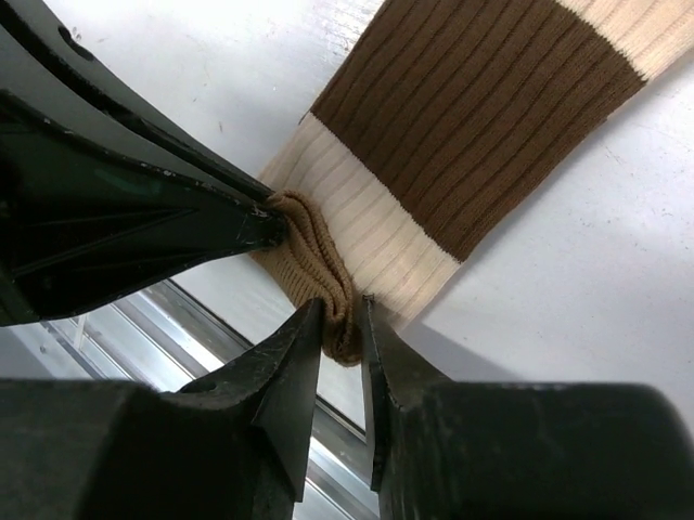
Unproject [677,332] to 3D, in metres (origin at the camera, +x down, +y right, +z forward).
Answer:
(0.020, 0.086, 0.113)

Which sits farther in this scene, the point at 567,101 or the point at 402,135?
the point at 402,135

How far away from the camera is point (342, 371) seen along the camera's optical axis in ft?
0.540

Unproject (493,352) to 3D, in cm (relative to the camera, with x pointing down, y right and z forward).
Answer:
(3.1, 4.4, 13.7)

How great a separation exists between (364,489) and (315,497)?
0.025 m

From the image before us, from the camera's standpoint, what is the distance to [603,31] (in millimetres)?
112

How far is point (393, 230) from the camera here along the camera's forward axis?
14.3 cm

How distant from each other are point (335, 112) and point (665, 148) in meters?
0.098

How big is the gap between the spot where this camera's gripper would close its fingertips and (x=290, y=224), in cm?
3.6

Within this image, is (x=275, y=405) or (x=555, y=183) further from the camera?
(x=555, y=183)

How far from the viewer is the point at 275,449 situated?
0.083 meters

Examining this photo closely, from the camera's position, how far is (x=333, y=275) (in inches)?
5.92

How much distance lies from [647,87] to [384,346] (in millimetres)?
97

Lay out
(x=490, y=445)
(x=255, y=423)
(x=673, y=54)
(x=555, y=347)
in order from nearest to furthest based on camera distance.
1. (x=490, y=445)
2. (x=255, y=423)
3. (x=673, y=54)
4. (x=555, y=347)

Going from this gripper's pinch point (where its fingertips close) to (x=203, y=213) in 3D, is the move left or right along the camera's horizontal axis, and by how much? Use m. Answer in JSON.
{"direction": "left", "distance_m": 0.041}

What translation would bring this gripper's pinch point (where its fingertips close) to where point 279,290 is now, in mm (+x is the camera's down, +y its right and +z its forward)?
(-5, -26, 26)

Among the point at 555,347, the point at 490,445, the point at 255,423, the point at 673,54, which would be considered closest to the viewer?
the point at 490,445

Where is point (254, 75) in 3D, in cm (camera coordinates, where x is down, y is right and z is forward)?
(-7.4, -4.1, 17.1)

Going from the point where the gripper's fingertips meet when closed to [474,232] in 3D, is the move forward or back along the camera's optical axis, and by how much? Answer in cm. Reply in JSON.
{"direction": "back", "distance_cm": 2.0}

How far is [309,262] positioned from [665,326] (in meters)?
0.108

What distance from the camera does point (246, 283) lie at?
7.23 inches

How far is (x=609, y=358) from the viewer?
4.78 inches

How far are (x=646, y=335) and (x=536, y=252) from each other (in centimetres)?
3.7

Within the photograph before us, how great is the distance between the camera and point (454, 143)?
0.130 m

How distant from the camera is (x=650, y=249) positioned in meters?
0.114

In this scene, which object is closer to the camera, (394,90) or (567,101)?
(567,101)

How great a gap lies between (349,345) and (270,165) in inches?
2.93
